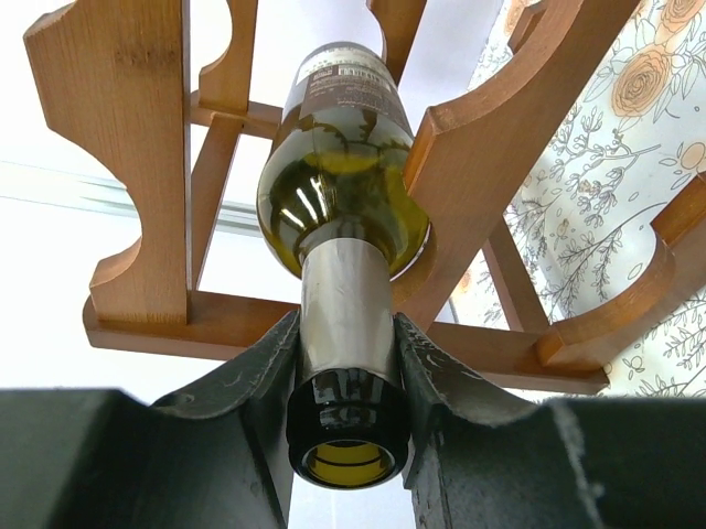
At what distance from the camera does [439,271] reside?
0.564 ft

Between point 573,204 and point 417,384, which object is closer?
point 417,384

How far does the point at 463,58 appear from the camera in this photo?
0.464 meters

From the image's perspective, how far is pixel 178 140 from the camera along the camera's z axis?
4.95 inches

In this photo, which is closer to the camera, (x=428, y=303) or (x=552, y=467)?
(x=552, y=467)

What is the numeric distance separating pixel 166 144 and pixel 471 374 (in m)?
0.106

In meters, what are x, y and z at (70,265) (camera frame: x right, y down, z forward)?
(-0.307, -0.004, 0.460)

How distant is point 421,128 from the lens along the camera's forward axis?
0.446ft

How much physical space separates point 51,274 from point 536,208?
1.555 ft

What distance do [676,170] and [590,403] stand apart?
241 mm

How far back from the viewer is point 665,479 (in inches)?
1.19

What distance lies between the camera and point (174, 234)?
15.2cm

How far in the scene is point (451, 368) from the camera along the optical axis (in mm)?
95

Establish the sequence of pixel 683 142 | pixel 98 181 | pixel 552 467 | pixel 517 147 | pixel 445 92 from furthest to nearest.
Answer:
pixel 98 181
pixel 445 92
pixel 683 142
pixel 517 147
pixel 552 467

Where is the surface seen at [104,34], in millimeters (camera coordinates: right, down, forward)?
(-61, -57, 103)

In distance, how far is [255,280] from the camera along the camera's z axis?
51.2 centimetres

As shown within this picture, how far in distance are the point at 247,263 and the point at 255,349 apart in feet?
1.428
